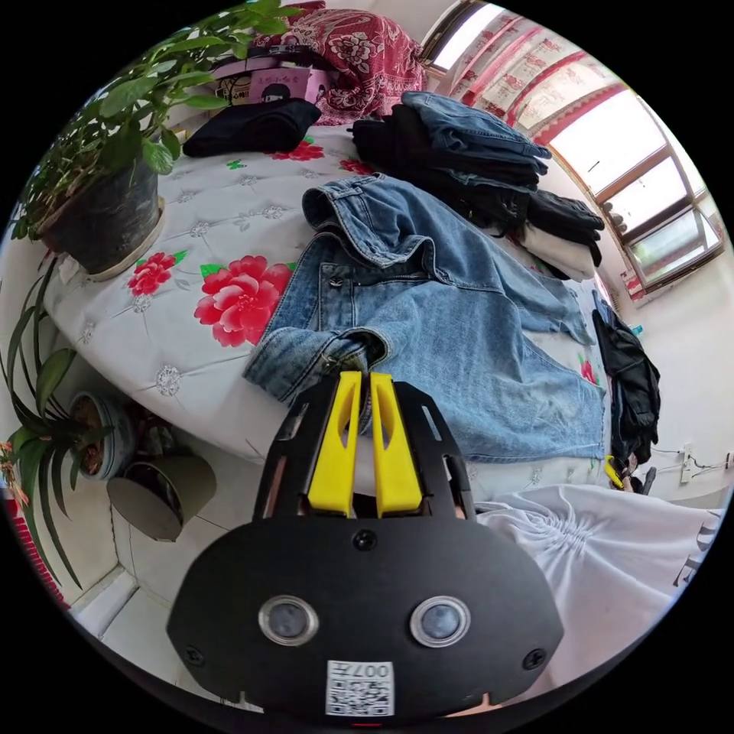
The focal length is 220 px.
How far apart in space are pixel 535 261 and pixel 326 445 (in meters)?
0.75

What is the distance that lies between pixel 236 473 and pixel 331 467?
0.99 m

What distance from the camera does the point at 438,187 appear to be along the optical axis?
12.67 inches

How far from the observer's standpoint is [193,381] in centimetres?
17.0

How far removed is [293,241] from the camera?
0.790 ft

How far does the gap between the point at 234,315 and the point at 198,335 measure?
44 mm

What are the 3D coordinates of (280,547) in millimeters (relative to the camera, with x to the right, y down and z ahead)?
(-23, 46, 42)

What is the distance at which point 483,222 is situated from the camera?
373 millimetres

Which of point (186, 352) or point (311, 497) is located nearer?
point (311, 497)

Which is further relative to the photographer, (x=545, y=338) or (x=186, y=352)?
(x=545, y=338)

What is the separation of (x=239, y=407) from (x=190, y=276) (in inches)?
6.86

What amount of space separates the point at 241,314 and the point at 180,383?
0.316 feet

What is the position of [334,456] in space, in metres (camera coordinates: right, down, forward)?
(-0.013, 0.031, 0.074)

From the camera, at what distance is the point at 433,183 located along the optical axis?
313 millimetres

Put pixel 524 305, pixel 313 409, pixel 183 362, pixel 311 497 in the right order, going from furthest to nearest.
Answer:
pixel 524 305 → pixel 183 362 → pixel 313 409 → pixel 311 497

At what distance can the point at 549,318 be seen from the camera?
0.39 meters

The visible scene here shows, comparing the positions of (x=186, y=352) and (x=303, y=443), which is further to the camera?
(x=186, y=352)

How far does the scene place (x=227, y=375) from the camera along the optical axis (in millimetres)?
182

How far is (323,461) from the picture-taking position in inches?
2.85

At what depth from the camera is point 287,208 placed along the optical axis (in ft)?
0.82

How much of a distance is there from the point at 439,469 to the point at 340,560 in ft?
0.15

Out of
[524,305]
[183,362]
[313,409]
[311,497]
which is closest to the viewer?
[311,497]

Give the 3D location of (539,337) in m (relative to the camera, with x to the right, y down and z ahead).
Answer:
(0.371, -0.077, 0.380)
